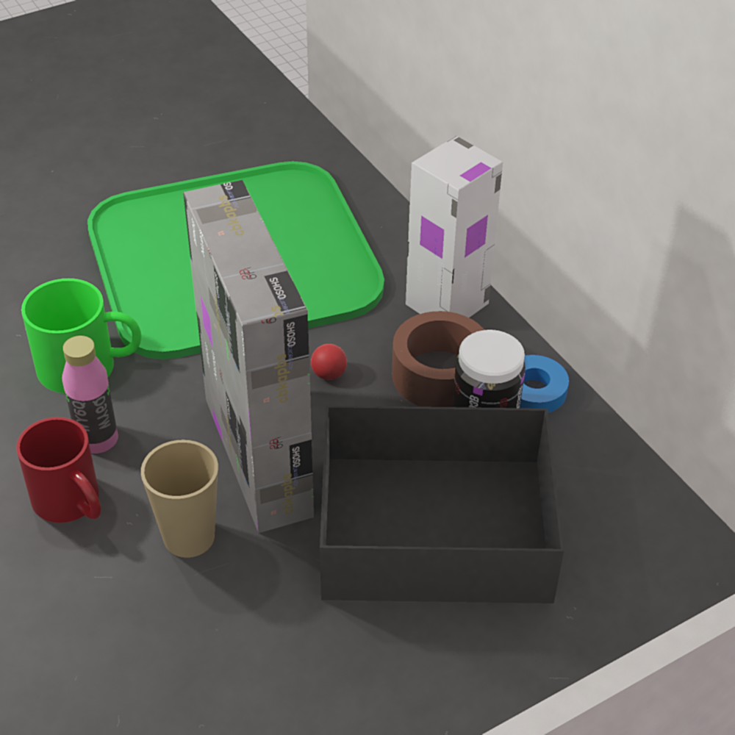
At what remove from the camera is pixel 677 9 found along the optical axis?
145.5 cm

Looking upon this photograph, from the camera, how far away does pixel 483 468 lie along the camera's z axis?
1.373 metres

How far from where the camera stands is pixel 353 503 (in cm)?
133.8

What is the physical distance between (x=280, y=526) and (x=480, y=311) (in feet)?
1.268

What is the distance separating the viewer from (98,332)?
141.3cm

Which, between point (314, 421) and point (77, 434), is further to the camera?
point (314, 421)

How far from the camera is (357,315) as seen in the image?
5.038 feet

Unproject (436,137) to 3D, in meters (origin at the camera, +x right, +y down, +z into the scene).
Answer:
(0.107, -0.355, 2.042)

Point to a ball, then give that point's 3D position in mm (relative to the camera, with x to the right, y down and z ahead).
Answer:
(328, 361), at (-42, -6, 1436)

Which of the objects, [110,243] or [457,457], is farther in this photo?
[110,243]

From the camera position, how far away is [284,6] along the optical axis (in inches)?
131.12

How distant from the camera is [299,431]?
123.0 cm

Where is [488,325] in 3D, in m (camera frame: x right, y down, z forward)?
(0.140, -0.049, 1.529)

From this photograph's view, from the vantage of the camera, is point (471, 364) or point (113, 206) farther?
point (113, 206)

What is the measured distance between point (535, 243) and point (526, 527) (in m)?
0.677

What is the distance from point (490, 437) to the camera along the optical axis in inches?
53.27

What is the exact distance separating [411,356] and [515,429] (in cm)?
15.1

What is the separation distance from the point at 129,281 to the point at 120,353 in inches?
5.69
